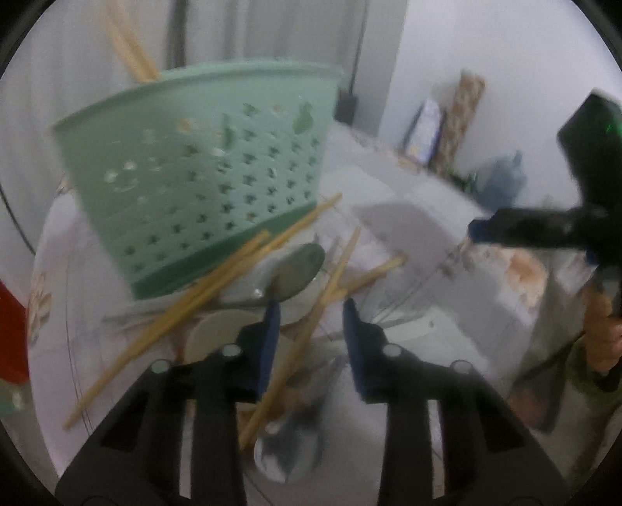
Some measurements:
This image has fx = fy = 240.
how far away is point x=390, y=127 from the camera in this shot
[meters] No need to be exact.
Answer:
1.31m
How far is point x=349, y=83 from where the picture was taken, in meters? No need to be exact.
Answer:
1.23m
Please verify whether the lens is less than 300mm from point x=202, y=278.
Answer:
Yes
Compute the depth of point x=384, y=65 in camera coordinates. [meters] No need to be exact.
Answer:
1.01m
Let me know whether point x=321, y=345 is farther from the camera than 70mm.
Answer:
Yes
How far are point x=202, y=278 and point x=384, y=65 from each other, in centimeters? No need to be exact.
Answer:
143cm
